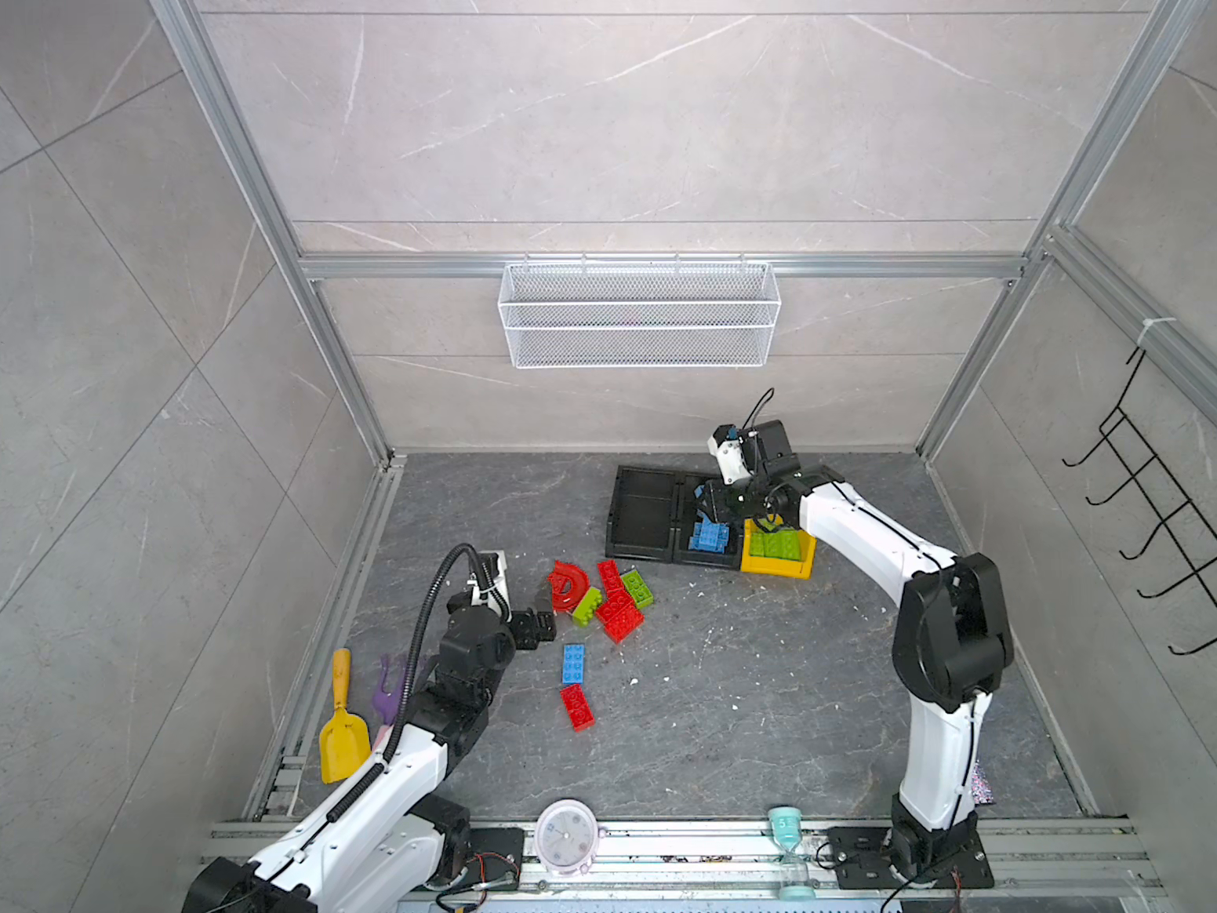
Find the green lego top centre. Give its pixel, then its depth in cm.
(642, 596), 99.0 cm
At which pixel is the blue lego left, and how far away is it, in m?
(575, 656), 0.916 m
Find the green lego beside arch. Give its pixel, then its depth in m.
(590, 601), 0.970 m
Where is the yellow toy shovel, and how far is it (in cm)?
(346, 733), 83.6 cm
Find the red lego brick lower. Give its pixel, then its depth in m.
(578, 707), 0.868 m
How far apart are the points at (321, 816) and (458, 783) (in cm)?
36.5
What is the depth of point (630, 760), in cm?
83.5
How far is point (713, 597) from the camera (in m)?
1.01
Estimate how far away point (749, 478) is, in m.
0.82
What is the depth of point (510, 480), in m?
1.18
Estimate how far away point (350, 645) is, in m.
0.95
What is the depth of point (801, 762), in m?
0.83
